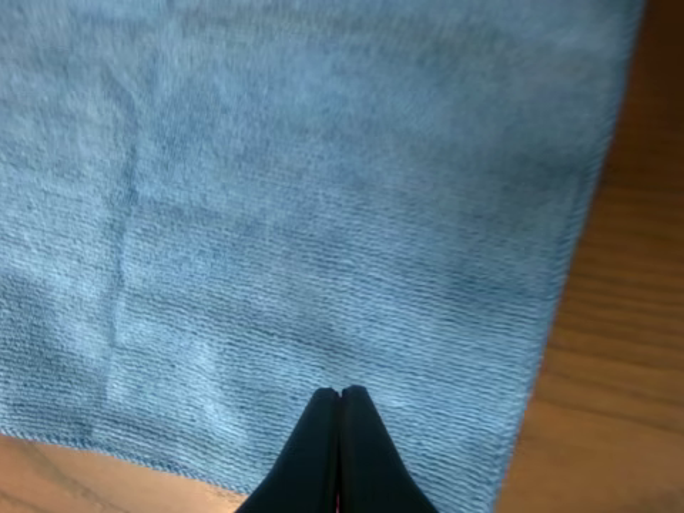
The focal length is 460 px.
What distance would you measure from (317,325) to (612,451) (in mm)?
113

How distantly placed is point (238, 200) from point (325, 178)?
0.032 meters

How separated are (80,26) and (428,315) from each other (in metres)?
0.161

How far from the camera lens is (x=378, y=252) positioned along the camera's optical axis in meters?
0.162

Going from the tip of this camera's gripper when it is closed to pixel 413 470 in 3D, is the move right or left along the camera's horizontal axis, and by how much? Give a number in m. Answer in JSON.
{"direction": "right", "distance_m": 0.027}

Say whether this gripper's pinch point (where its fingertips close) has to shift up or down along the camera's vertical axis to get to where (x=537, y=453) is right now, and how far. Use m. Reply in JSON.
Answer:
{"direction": "down", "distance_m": 0.036}

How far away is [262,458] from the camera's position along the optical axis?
174 millimetres

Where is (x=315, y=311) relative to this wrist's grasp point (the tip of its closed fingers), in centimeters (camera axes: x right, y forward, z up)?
(-0.8, 7.2, 1.5)

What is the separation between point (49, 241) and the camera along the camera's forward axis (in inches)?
6.91

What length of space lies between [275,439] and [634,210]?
14.9 cm

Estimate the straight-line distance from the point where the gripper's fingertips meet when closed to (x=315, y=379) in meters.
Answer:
0.075

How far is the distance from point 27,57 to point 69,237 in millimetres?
67

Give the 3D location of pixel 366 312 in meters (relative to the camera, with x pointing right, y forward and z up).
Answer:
(0.009, 0.164, -0.020)

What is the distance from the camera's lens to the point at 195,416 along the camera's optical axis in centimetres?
17.7

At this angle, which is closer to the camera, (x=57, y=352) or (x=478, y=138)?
(x=478, y=138)

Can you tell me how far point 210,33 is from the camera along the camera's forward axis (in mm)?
158

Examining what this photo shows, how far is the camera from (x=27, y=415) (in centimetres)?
17.3

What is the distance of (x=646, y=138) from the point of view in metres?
0.150

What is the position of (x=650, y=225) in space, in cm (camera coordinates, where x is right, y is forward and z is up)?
(10.2, 15.3, 1.0)

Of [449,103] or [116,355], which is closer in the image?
[449,103]

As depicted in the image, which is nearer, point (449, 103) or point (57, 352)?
point (449, 103)

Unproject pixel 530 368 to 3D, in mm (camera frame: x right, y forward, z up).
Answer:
(66, 161, -39)

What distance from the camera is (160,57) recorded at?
161 mm

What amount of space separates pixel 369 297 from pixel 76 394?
12.0 centimetres

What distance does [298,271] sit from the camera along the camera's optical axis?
0.165 meters
